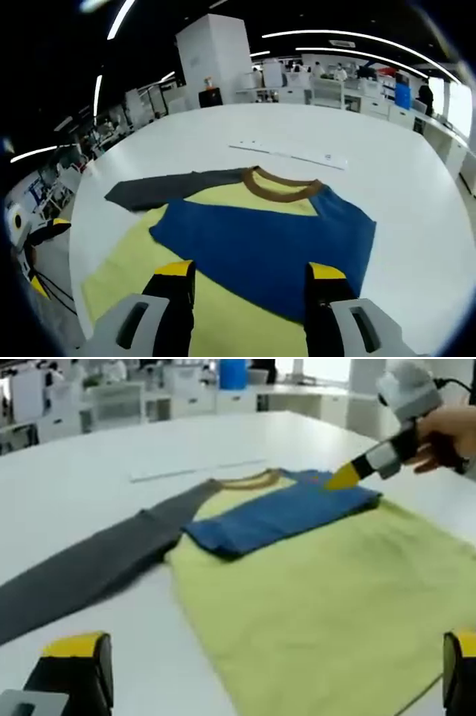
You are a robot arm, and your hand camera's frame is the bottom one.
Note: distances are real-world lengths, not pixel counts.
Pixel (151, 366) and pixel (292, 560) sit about 603 centimetres from each other.
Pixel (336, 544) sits 33 centimetres from the camera.
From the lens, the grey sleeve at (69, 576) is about 28 centimetres away.
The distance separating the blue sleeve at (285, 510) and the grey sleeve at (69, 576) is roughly 29 centimetres.
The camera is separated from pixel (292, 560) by 31 centimetres.
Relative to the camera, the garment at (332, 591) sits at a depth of 26 centimetres.
